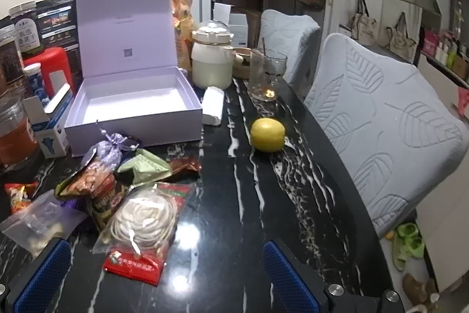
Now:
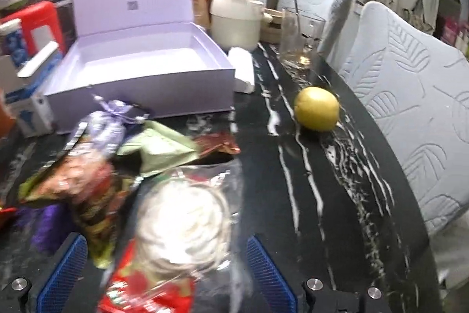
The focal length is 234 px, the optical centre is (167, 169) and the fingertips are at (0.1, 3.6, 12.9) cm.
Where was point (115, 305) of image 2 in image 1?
[114, 265]
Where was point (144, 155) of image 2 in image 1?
[135, 172]
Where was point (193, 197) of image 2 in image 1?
[153, 201]
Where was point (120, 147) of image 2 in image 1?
[119, 166]
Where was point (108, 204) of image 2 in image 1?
[111, 200]
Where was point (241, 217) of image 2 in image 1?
[199, 212]
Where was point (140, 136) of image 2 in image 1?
[133, 159]
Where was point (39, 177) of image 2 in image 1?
[68, 181]
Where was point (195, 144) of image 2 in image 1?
[169, 165]
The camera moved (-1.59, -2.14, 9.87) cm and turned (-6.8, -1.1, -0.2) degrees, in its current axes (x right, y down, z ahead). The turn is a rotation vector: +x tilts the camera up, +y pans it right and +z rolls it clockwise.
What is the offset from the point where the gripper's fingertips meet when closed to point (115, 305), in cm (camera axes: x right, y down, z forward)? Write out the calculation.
Same point in image 1: (114, 265)
Lens distortion: too large to triangulate
Depth by eye ≈ 13.8 cm
Right of the camera ≈ -3.5 cm
Down from the camera ≈ 9.2 cm
From the fingertips = (right, down, depth) − fingertips = (-3.5, 9.2, 13.8) − (0.1, 3.6, 12.9) = (-3.6, 5.6, 0.9) cm
If I closed now, would that point be between the fingertips? no
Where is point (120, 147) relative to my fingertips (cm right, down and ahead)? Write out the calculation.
Same point in image 1: (119, 166)
Lens distortion: small
Corrected for the turn = (119, 166) rotated by (6.8, 1.1, 0.2) degrees = (123, 138)
Parallax in y = 138 − 147 = -9 px, too small to triangulate
Depth by eye ≈ 22.4 cm
Right of the camera = (x − centre x) × depth ÷ focal length = (120 − 167) × 22.4 ÷ 234 = -4.5 cm
Down from the camera = (y − centre y) × depth ÷ focal length = (147 − 169) × 22.4 ÷ 234 = -2.1 cm
From the fingertips = (right, down, depth) − fingertips = (-4.5, -2.1, 22.4) − (0.1, 3.6, 12.9) = (-4.6, -5.7, 9.5) cm
If I closed now, would that point be between the fingertips? no
